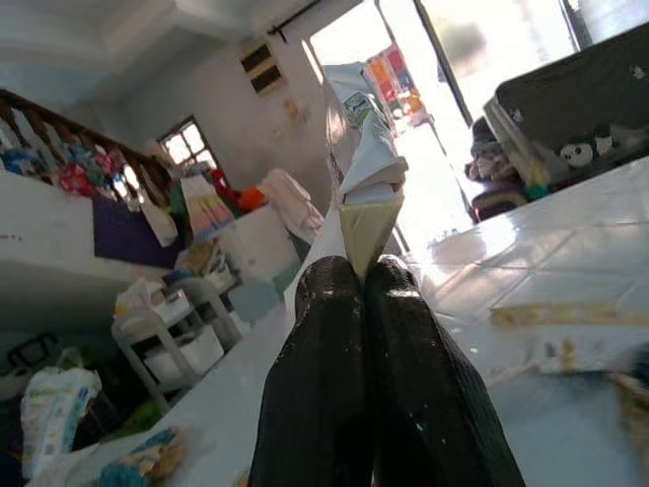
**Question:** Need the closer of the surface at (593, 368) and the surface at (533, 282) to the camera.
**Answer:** surface at (593, 368)

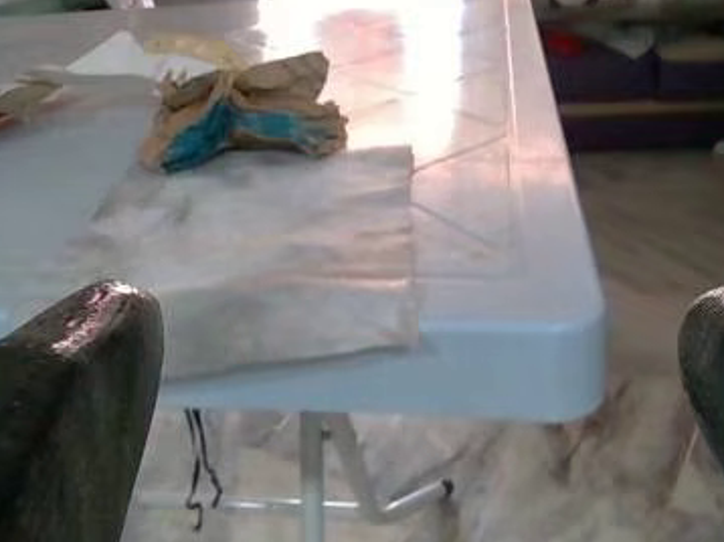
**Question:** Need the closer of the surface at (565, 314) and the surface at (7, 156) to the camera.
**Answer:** surface at (565, 314)

